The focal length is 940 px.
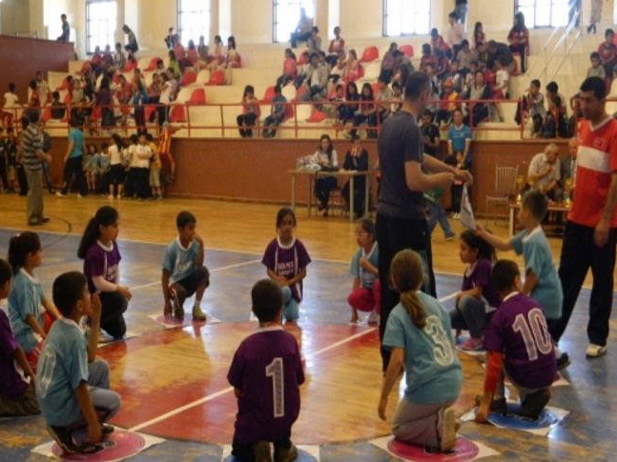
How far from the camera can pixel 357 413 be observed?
18.0 ft

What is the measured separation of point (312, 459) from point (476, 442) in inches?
35.1

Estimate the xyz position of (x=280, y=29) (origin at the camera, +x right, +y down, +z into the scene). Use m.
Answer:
(-0.80, -5.82, 27.04)

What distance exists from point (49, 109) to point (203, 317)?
18542mm

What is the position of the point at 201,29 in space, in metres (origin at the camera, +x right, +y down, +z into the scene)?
(-3.24, -6.14, 28.52)

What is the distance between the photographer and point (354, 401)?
5710 millimetres

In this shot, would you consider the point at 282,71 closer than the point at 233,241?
No

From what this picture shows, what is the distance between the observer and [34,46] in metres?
28.0

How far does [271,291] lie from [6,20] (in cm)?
3105

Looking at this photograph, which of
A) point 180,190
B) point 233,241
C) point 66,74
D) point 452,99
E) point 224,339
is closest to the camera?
point 224,339

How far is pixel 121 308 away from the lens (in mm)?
7225

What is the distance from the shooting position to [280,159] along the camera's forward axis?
65.1 feet

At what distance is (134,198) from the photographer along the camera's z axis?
2100cm

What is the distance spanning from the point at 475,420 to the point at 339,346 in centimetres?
192

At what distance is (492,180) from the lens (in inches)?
666

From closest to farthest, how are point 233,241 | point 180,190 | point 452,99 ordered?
1. point 233,241
2. point 452,99
3. point 180,190

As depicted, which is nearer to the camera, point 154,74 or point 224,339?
point 224,339

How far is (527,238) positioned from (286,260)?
8.21 feet

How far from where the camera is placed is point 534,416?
5330mm

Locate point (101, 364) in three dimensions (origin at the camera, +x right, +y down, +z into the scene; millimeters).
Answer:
(-1137, 734, 5165)

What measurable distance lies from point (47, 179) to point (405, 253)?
768 inches

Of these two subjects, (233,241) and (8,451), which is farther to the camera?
(233,241)

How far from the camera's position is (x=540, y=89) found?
60.7 feet
